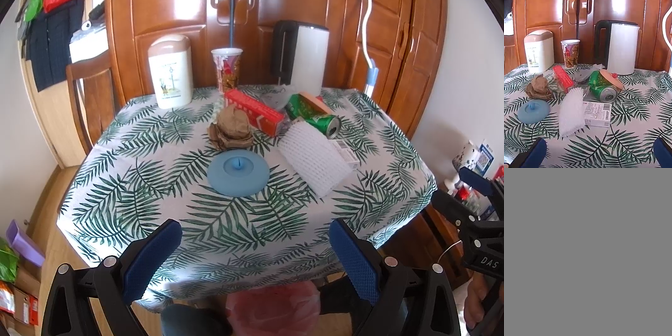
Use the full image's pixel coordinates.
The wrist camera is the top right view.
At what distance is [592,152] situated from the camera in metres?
0.236

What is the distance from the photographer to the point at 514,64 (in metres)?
0.989

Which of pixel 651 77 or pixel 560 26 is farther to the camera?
pixel 560 26

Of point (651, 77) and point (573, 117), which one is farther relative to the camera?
point (651, 77)

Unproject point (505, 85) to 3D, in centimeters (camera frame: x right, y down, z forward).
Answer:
(-36.1, -0.6, 50.0)

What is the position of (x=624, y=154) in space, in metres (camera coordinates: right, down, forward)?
(0.071, 0.136, 0.227)

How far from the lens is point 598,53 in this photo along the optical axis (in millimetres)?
545

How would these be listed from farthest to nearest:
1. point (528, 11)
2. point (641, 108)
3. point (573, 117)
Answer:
point (528, 11)
point (641, 108)
point (573, 117)

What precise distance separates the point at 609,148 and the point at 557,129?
126mm

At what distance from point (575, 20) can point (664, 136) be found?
61.0 centimetres

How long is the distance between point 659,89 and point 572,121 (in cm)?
36.5

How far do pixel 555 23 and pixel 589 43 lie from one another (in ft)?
0.696

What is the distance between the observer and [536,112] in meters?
0.328

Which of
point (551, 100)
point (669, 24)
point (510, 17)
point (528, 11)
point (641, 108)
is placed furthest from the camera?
point (510, 17)

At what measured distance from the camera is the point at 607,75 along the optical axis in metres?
0.419

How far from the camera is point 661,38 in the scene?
1.863 feet

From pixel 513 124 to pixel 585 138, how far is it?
194 mm

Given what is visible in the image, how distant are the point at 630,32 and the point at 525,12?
1.911ft

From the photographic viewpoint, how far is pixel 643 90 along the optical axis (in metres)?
0.443

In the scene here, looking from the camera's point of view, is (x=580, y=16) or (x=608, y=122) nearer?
(x=608, y=122)

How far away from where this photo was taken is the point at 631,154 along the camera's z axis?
0.225 meters

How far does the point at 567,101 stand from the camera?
1.066 feet

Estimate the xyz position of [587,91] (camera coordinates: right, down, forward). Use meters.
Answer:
(-0.002, 0.024, 0.402)
